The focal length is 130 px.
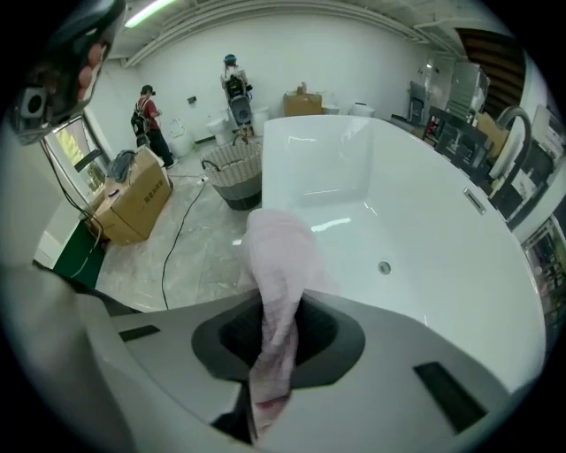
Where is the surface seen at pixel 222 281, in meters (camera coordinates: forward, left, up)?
(0.699, 0.348, -0.330)

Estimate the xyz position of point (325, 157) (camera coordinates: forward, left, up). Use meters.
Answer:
(0.704, -0.246, 0.388)

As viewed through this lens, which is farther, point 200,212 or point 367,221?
point 200,212

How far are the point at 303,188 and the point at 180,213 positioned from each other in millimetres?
1162

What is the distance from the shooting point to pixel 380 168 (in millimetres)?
656

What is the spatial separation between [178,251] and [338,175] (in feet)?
4.056

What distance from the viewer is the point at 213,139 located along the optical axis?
270.9 centimetres

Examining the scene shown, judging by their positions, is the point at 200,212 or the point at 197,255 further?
the point at 200,212

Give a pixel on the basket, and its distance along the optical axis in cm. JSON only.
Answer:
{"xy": [234, 173], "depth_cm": 70.7}

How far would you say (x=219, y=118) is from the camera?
2131 millimetres

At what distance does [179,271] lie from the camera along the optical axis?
0.750 meters

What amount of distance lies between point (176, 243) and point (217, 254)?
423 millimetres

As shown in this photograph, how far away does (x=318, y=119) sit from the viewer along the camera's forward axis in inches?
24.27

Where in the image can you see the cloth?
(279,257)

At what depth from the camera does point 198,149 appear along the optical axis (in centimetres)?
237.2

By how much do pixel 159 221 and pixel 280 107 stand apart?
304.1cm

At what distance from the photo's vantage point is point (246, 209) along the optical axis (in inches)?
39.72

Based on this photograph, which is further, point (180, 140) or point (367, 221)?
point (180, 140)

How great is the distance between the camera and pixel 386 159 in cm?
60.2
